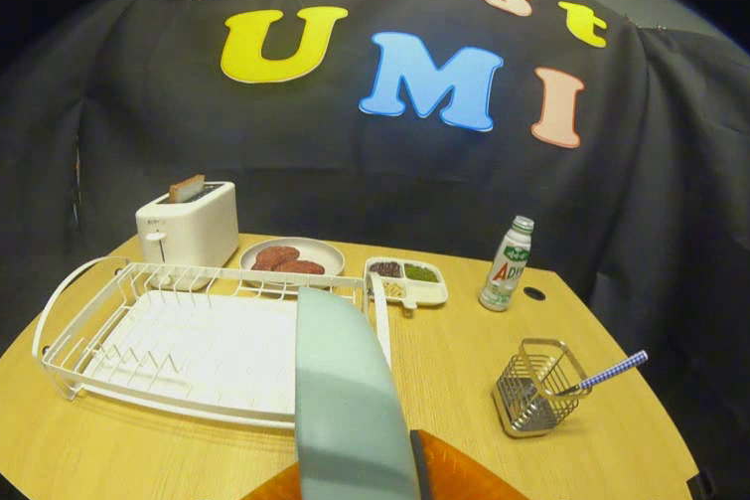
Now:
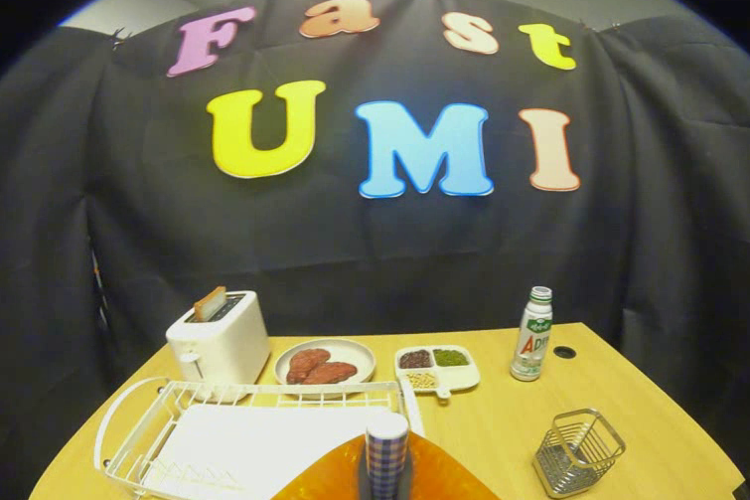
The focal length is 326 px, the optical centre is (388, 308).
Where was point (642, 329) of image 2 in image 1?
[612, 294]
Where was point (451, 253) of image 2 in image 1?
[438, 180]
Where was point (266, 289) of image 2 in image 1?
[246, 186]
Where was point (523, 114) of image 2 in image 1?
[538, 71]
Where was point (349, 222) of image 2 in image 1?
[342, 133]
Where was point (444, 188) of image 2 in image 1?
[444, 117]
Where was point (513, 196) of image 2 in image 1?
[510, 139]
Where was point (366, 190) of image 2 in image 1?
[365, 105]
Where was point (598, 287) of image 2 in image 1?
[577, 245]
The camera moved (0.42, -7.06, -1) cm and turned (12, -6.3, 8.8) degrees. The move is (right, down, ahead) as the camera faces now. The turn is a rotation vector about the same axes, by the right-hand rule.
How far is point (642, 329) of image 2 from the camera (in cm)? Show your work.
Match in image 1: (612, 294)
Lens distortion: too large to triangulate
Depth by eye ≈ 86.8 cm
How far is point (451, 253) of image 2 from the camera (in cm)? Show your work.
Match in image 1: (438, 180)
Lens distortion: too large to triangulate
Depth by eye ≈ 84.0 cm
